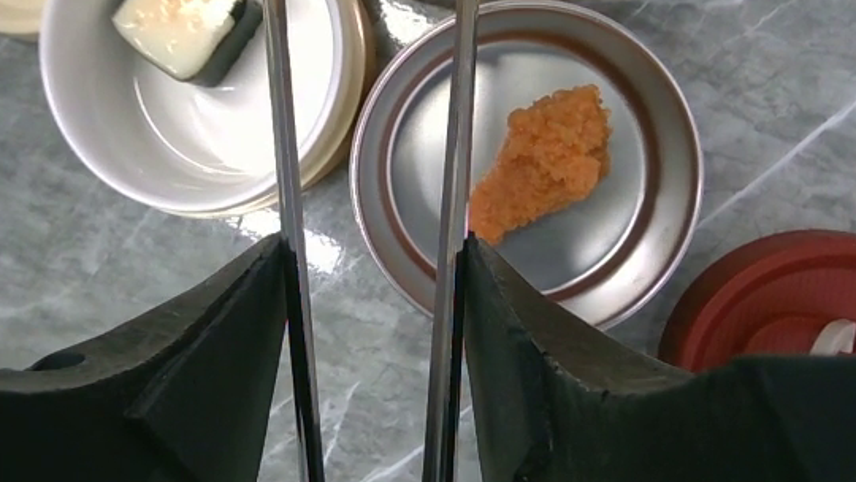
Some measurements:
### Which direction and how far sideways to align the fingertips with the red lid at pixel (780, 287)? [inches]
right 5.8 inches

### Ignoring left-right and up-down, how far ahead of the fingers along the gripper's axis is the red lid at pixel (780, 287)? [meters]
0.033 meters

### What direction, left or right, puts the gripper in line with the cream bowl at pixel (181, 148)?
left

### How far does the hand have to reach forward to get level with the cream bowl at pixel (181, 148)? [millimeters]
87 millimeters

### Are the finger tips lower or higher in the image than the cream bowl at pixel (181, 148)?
lower

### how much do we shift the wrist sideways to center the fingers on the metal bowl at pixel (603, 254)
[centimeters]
right 8.4 centimeters

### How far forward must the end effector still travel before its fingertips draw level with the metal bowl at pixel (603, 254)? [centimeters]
4.8 centimeters

